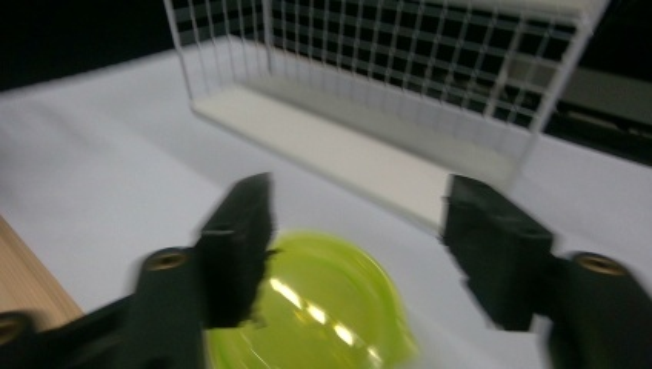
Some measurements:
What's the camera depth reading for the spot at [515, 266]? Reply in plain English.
It's 0.067 meters away.
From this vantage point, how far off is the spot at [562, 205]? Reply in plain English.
Around 0.334 meters.
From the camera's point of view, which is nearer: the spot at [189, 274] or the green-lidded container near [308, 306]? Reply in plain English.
The spot at [189, 274] is closest.
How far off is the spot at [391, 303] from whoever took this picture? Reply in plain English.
Somewhere near 0.184 meters.
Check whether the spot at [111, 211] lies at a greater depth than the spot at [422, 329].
Yes
